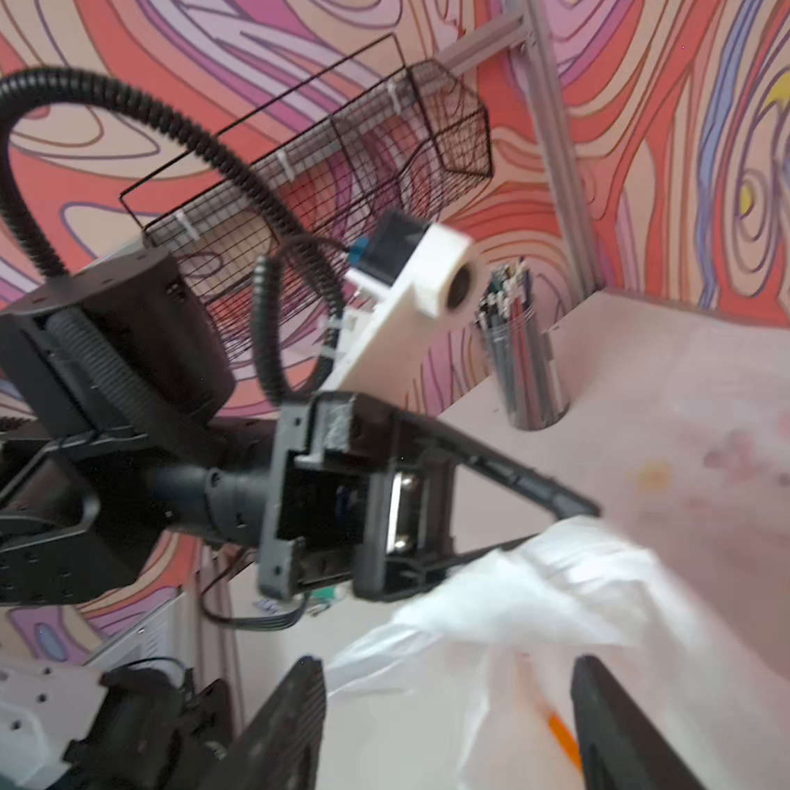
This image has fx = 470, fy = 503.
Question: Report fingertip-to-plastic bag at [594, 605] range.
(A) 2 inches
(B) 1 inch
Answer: (A) 2 inches

